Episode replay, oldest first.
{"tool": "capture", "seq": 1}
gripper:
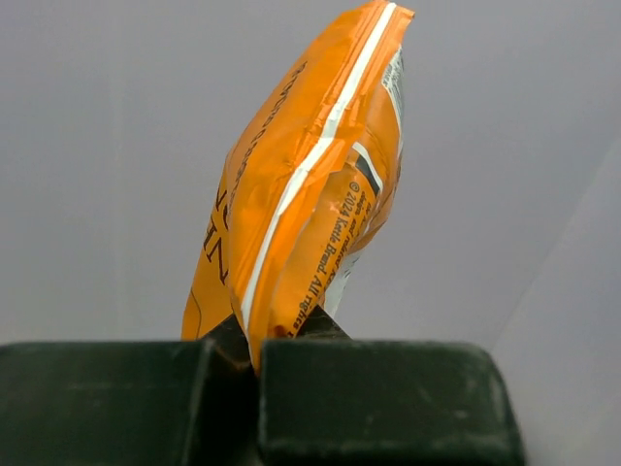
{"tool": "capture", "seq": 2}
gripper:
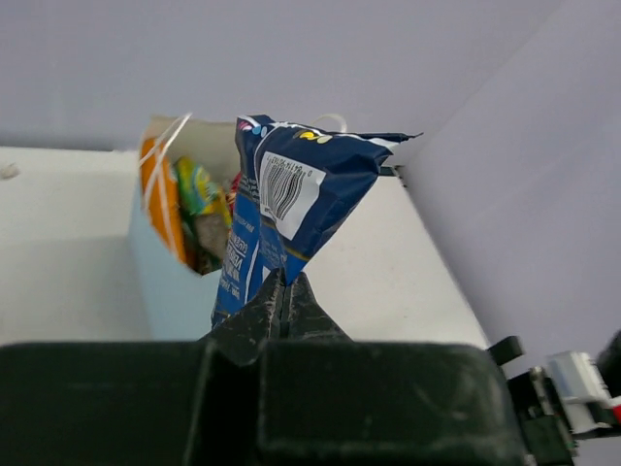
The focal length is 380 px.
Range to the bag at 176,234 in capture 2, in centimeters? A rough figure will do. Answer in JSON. {"result_cm": 37}
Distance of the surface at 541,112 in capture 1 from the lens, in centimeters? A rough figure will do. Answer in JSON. {"result_cm": 61}
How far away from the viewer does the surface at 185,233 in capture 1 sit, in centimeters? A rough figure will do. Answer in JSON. {"result_cm": 58}
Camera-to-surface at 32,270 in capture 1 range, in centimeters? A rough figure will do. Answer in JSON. {"result_cm": 56}
